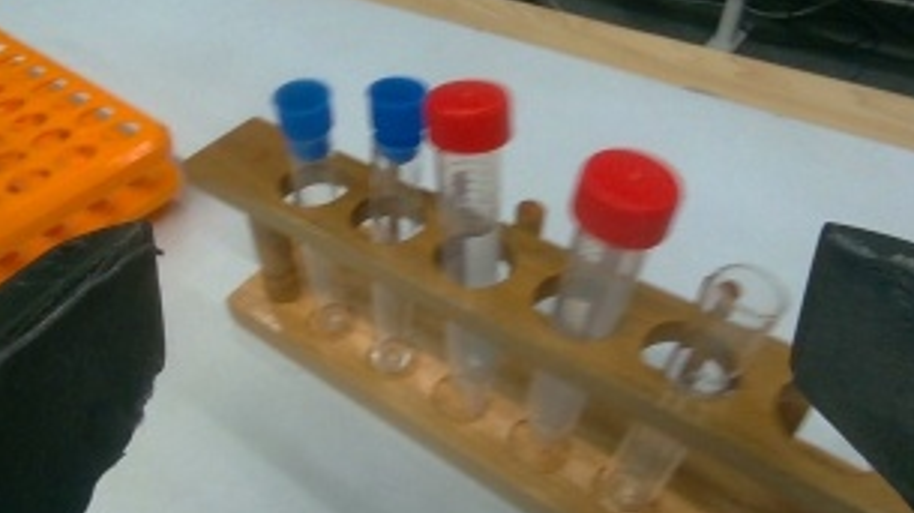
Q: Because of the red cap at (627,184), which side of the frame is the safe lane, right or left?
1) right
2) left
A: 2
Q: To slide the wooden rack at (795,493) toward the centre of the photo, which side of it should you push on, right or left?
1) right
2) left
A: 1
